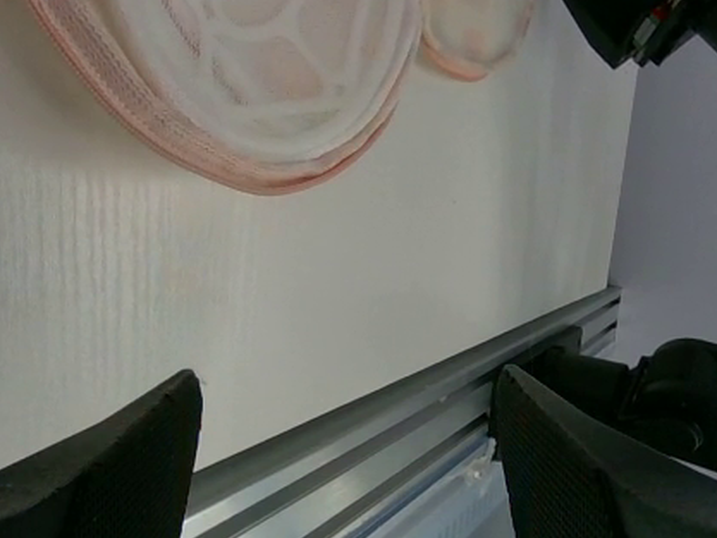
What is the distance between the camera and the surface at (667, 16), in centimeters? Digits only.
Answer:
35.4
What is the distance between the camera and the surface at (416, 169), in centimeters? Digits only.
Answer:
33.2
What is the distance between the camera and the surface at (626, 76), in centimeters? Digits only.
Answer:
67.2
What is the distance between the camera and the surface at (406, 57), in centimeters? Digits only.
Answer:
25.7
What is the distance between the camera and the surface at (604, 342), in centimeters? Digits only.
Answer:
76.9
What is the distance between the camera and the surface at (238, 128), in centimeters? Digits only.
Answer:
18.8
